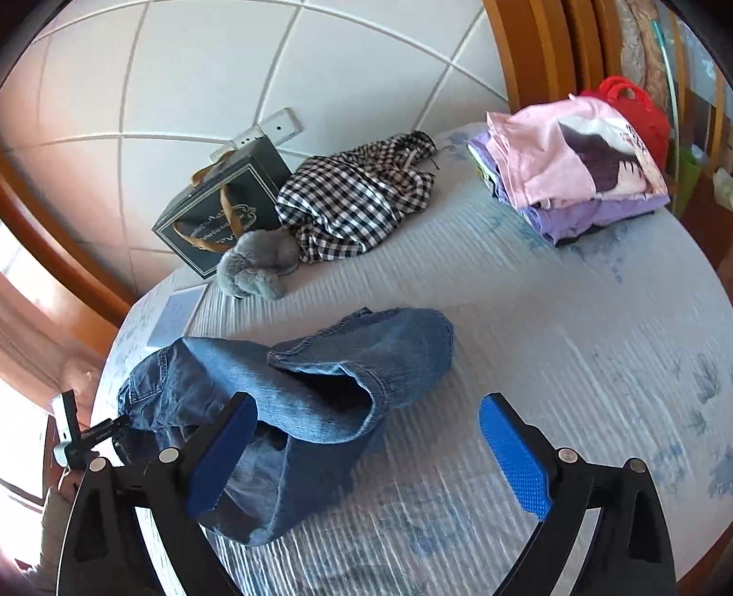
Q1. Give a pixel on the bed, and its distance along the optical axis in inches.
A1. (579, 351), 9 inches

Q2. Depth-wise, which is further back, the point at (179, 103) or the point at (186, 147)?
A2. the point at (186, 147)

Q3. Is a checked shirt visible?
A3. yep

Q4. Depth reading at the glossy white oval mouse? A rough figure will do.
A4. glossy white oval mouse not visible

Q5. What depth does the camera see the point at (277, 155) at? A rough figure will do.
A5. approx. 19 inches

